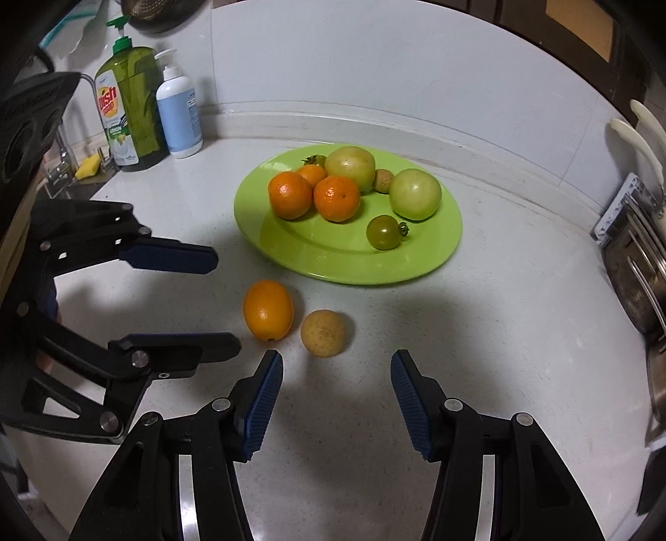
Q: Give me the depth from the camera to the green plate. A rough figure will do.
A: 199 millimeters
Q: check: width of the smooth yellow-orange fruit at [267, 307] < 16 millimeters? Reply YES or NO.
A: NO
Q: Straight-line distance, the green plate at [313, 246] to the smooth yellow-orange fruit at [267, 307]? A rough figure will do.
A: 72 millimeters
